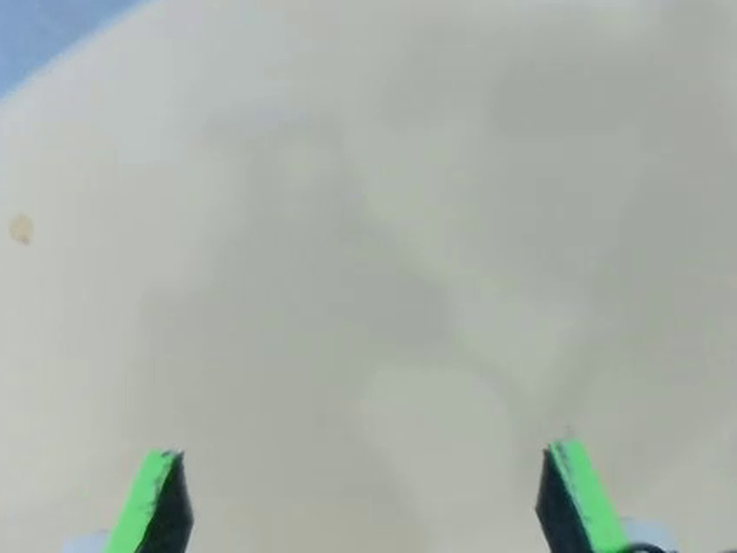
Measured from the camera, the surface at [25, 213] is 35.9 centimeters away.
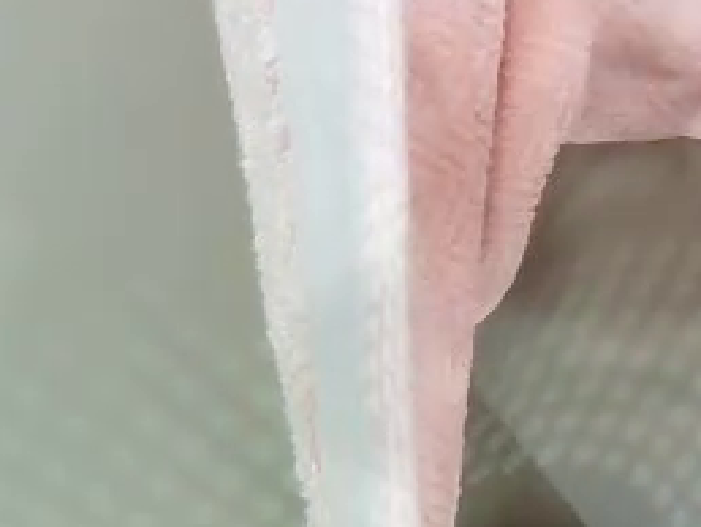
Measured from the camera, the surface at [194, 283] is 45.5 centimeters away.
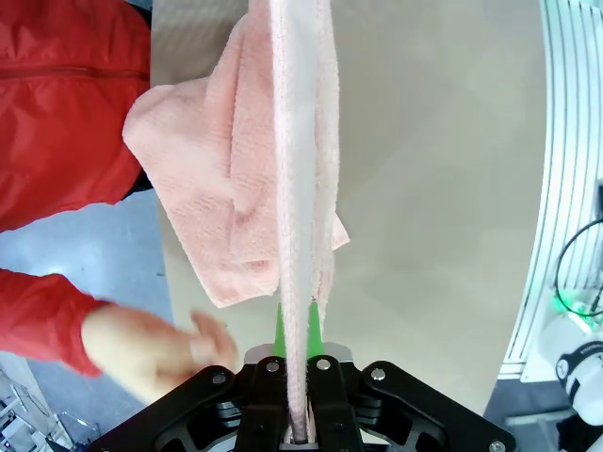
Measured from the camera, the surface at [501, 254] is 44.3 centimeters away.
